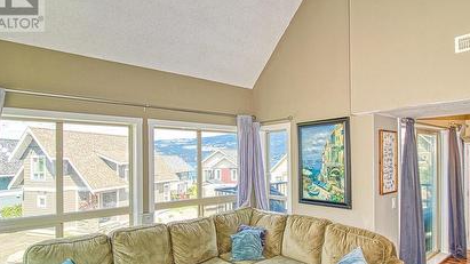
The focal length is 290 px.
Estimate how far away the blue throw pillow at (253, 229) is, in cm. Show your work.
Endpoints: (238, 227), (265, 242)
True span: about 40.0 cm
Span in pixels = sqrt((265 - 238)^2 + (242 - 227)^2) = 31 px
Distance from the camera = focal length * true span / span in pixels = 290 * 40.0 / 31 = 374.2 cm
